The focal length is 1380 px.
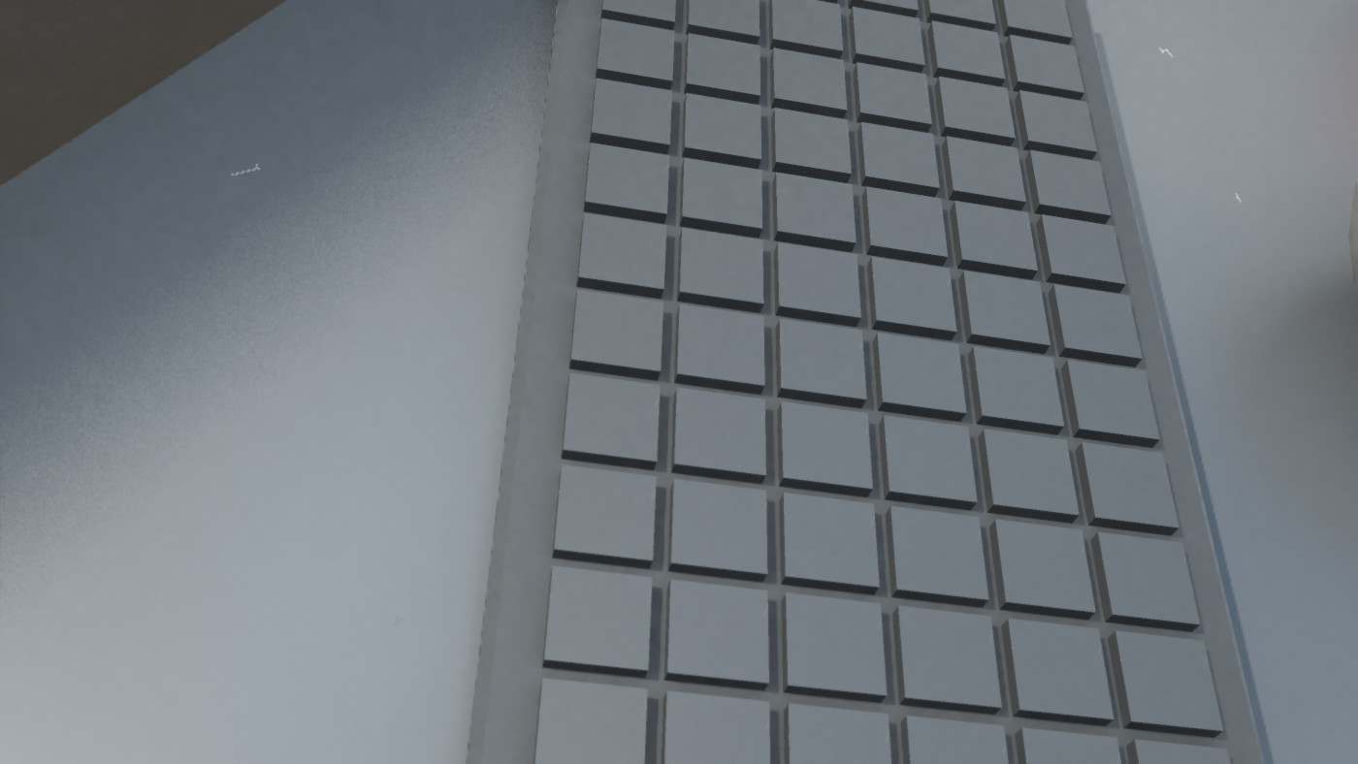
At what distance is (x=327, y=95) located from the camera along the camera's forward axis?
0.291 m

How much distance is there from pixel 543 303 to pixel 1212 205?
170mm

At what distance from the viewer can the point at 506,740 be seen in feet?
0.666

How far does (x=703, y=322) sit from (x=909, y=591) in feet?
0.203

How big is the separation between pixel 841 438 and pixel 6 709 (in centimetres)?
14.0

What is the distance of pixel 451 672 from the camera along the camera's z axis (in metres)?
0.222

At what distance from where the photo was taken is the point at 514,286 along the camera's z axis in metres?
0.271

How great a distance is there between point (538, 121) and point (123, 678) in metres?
0.145

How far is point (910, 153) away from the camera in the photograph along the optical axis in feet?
0.952

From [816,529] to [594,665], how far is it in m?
0.046

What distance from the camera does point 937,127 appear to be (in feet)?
0.988

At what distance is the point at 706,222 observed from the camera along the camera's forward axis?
268 millimetres

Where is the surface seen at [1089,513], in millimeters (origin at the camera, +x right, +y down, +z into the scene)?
(73, 24, 246)

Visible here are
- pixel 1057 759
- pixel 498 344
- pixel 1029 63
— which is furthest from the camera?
pixel 1029 63

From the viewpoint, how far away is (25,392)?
23.6cm

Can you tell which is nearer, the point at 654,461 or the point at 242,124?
the point at 654,461

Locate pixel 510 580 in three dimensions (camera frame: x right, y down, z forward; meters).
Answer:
(-0.027, 0.031, 0.218)

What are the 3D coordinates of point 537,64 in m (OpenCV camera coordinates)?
(-0.032, -0.071, 0.309)

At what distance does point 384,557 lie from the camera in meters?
0.231

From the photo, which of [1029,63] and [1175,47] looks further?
[1175,47]

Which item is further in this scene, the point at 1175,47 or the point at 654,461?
the point at 1175,47

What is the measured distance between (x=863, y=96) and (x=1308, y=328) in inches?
4.43

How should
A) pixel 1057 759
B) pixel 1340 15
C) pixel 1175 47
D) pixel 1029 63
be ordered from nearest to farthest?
pixel 1057 759, pixel 1029 63, pixel 1175 47, pixel 1340 15
